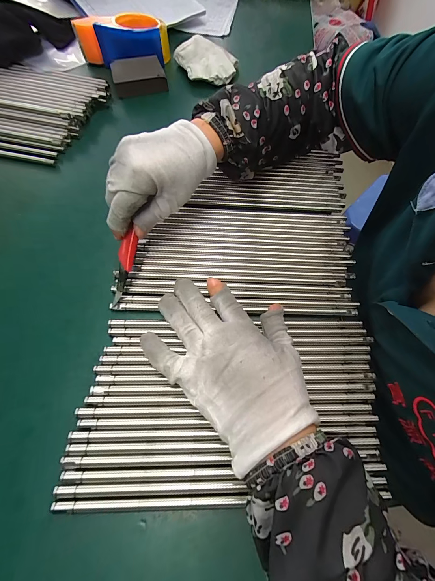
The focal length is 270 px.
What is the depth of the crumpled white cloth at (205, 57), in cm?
48.1
